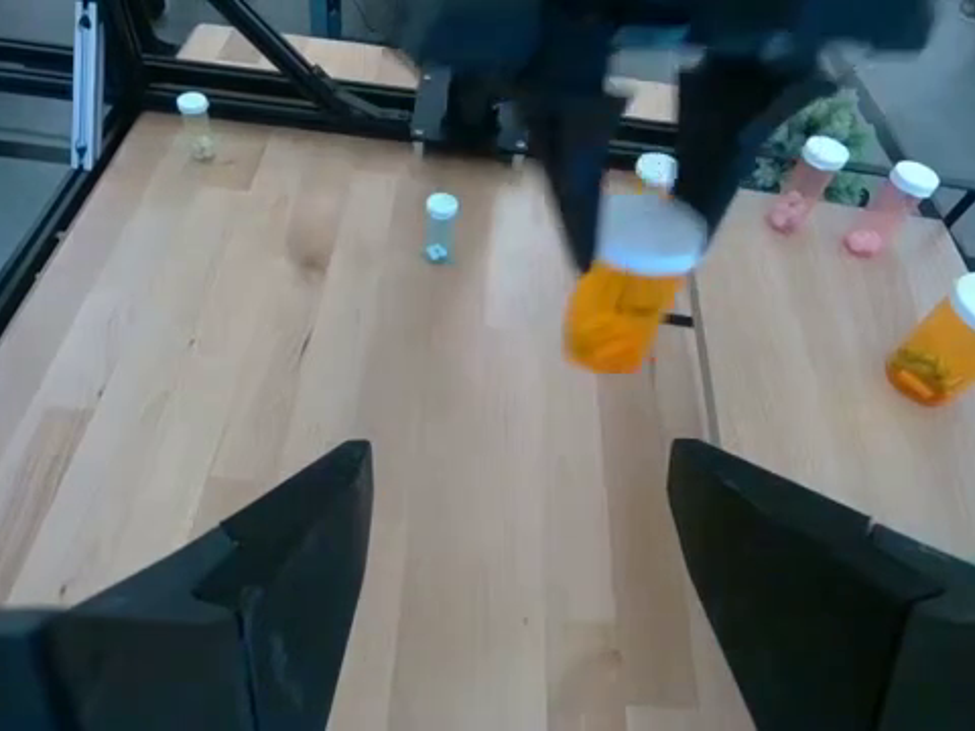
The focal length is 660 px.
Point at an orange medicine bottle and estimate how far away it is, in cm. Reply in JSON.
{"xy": [651, 226], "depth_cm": 24.7}
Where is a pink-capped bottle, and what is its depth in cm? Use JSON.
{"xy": [913, 183], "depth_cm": 41.2}
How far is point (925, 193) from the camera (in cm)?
41.4
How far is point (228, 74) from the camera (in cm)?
70.8
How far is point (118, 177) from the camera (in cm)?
62.8
